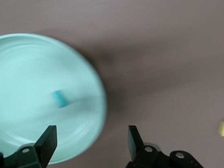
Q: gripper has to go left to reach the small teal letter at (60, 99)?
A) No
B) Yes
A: B
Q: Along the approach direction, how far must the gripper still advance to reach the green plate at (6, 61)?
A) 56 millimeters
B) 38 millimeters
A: A
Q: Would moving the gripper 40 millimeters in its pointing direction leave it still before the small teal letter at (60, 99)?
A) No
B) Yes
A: B
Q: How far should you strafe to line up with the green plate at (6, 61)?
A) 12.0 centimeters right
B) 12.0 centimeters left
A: B
